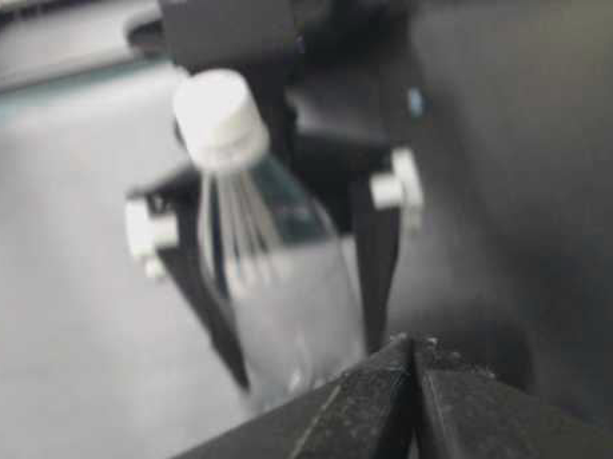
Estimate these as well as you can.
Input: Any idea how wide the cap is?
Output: My estimate is 3.1 cm.
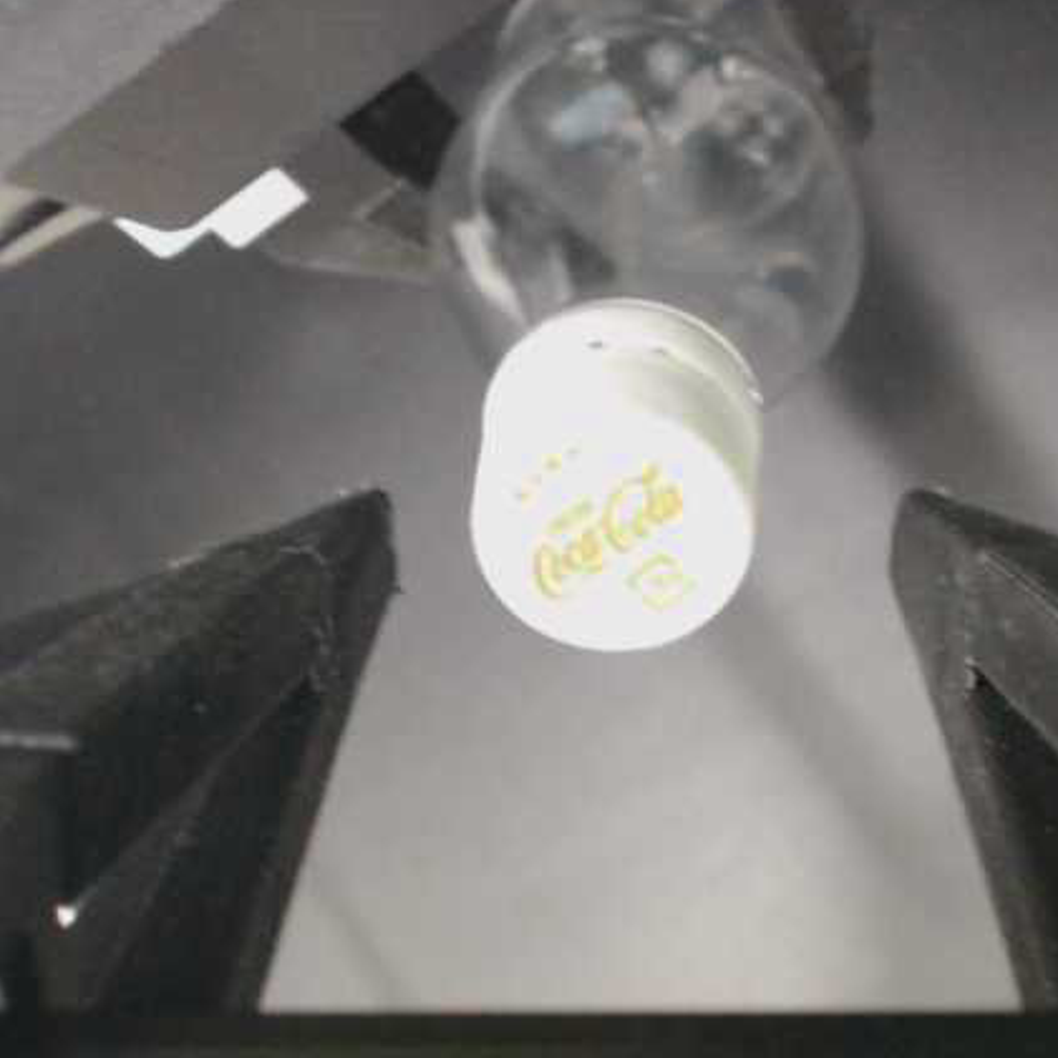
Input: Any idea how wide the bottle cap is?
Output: My estimate is 3.0 cm.
